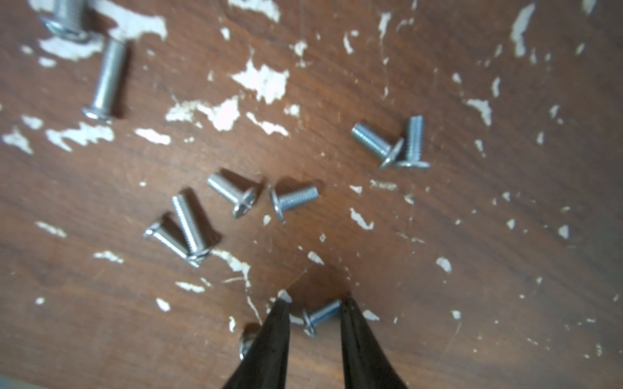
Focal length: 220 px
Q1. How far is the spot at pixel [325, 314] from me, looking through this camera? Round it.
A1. Roughly 9 centimeters.

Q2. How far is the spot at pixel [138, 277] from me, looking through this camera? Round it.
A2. Roughly 9 centimeters.

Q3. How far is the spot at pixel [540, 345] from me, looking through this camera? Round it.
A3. Roughly 11 centimeters.

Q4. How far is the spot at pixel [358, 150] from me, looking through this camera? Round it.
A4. Roughly 8 centimeters.

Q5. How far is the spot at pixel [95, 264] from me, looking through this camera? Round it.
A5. Roughly 9 centimeters.

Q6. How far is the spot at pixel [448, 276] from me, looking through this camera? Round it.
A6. Roughly 9 centimeters.

